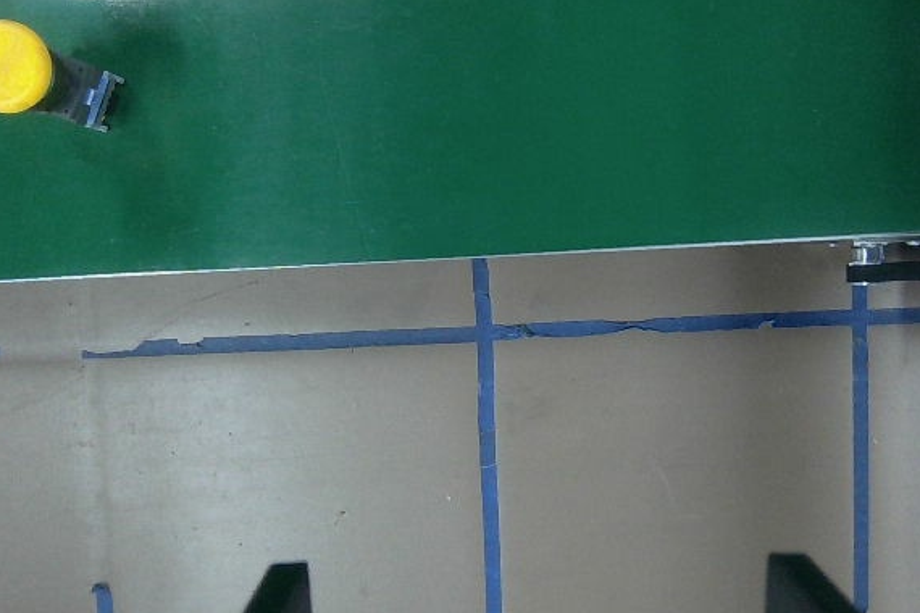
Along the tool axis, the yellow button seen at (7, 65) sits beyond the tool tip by 0.187 m.
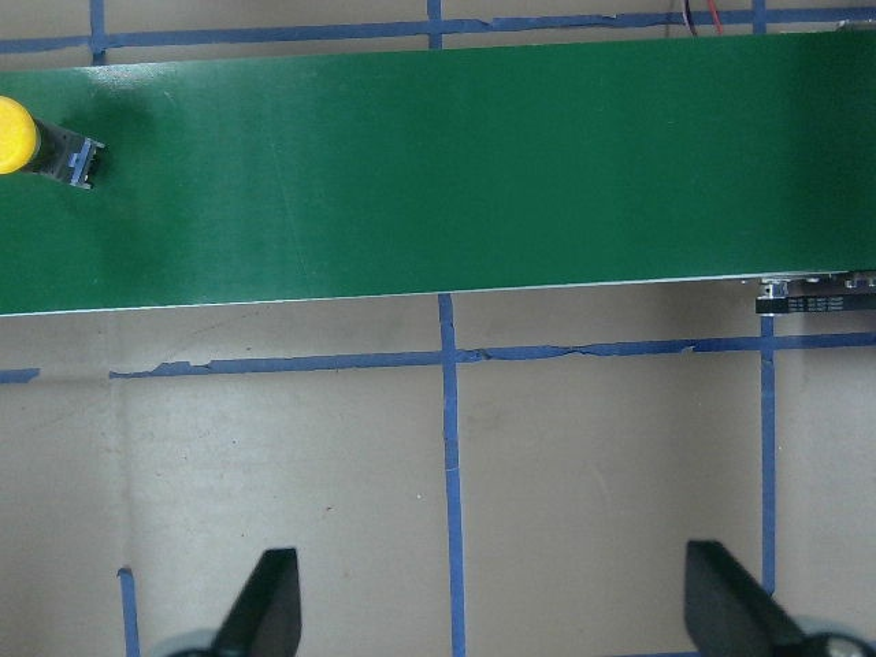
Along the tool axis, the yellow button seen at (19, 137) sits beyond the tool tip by 0.188 m.
